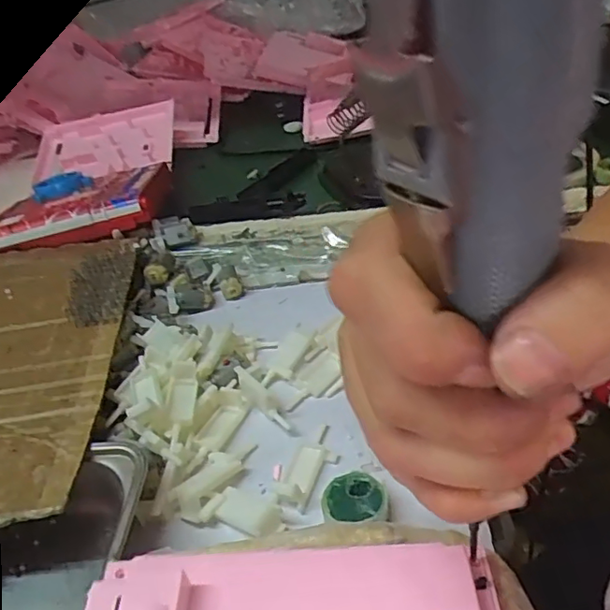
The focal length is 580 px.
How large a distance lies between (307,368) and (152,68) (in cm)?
60.0

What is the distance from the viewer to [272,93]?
0.77 m

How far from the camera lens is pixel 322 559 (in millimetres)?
231

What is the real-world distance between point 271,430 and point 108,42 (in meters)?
0.74

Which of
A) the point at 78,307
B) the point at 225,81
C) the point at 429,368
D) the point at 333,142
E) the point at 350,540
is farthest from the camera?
the point at 225,81

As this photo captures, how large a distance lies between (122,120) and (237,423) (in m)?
0.45

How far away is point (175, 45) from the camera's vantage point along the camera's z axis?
80.6 cm

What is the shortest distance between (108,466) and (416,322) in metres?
0.24

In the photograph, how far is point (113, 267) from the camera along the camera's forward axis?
0.44 meters

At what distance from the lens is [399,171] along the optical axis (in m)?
0.12

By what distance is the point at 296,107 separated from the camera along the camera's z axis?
2.502 ft

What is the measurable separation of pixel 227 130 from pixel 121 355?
402mm

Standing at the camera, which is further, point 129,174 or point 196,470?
point 129,174

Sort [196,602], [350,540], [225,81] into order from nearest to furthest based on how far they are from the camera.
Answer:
[196,602], [350,540], [225,81]

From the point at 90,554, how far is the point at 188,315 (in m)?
0.19

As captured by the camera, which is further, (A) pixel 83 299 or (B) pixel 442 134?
(A) pixel 83 299

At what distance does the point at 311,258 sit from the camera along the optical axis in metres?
0.48

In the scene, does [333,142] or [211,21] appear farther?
[211,21]

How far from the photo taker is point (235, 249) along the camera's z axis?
0.50 m

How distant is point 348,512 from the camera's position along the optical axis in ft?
0.95

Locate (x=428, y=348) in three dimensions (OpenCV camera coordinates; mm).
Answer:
(28, 10, 130)

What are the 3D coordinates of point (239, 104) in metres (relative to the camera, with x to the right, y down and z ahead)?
(-0.090, -0.275, 0.787)

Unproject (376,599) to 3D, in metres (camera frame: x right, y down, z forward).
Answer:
(0.027, 0.111, 0.217)
